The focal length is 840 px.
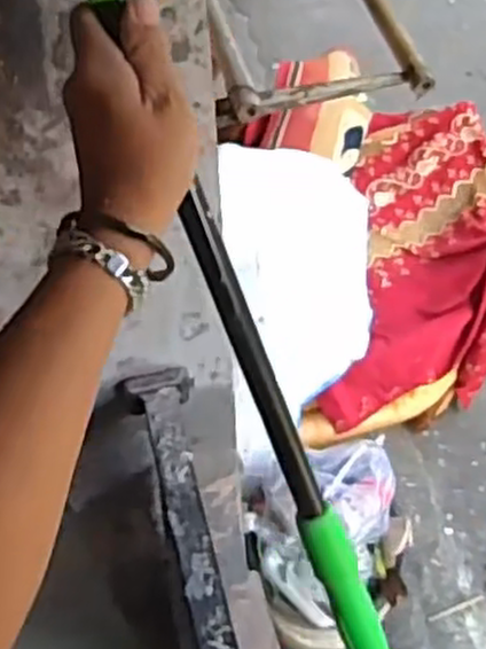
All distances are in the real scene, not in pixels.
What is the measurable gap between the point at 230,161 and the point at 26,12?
1.534m

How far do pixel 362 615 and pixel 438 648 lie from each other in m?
2.140

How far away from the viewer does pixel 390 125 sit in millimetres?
2310

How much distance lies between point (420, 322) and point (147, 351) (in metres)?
1.566

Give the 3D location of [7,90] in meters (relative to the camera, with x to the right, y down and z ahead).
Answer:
(-0.151, -0.150, 0.524)

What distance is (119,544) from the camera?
1.318m

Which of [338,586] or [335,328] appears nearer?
[338,586]

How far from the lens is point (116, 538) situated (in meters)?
1.308

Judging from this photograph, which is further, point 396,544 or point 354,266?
point 354,266

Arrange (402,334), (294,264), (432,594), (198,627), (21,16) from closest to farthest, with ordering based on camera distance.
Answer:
1. (21,16)
2. (198,627)
3. (294,264)
4. (402,334)
5. (432,594)

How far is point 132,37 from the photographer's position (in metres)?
0.415

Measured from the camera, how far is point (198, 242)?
484 millimetres

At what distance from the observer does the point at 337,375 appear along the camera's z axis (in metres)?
2.052

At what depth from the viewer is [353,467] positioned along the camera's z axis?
1.702 metres

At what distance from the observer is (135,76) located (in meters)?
0.417

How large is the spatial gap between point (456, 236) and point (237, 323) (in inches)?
70.74

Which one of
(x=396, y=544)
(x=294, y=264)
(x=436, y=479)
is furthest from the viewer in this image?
(x=436, y=479)

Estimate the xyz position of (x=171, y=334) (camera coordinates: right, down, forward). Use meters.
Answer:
(-0.069, 0.008, 0.821)

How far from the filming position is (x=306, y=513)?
56.1 cm

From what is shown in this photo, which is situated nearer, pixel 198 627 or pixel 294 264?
pixel 198 627

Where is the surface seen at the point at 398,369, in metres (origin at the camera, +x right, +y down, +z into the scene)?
(0.426, 0.119, 2.368)

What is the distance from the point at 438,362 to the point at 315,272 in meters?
0.514

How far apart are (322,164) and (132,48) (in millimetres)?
1822
